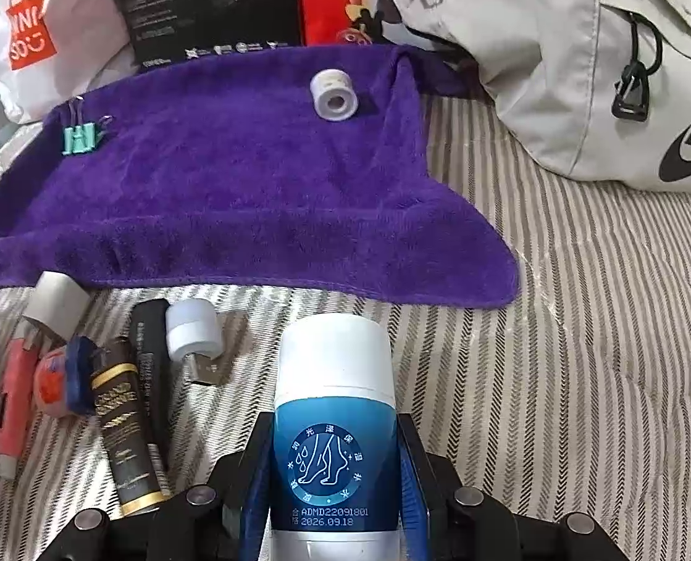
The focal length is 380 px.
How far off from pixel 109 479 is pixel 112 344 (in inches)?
2.33

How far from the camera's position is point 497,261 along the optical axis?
162mm

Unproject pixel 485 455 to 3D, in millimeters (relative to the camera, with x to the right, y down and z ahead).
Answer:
(54, 65, 126)

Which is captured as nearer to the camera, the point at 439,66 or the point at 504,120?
the point at 504,120

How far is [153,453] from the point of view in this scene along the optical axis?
0.112 meters

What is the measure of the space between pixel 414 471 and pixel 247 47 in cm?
40.7

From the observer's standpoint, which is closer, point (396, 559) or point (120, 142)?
point (396, 559)

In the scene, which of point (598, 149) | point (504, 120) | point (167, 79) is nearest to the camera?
point (598, 149)

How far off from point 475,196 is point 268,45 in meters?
0.278

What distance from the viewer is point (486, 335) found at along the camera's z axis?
156mm

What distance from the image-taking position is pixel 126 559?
0.053 metres

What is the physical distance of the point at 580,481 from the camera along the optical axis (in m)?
0.115

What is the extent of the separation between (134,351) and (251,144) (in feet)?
0.515

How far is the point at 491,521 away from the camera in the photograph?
0.063m

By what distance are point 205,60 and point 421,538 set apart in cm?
35.4

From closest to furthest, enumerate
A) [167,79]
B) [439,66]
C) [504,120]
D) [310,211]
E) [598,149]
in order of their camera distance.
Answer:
1. [310,211]
2. [598,149]
3. [504,120]
4. [439,66]
5. [167,79]

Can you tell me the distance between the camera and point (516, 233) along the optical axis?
191 mm

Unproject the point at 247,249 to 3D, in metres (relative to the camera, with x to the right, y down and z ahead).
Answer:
(-0.042, -0.014, 0.160)

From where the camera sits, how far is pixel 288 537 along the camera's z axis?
3.11 inches

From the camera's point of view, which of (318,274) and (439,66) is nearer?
(318,274)

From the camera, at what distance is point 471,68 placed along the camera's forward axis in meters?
0.263

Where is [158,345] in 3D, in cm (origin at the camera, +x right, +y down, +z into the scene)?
(-8.1, 2.7, 14.9)

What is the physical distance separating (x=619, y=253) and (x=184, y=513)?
240 mm
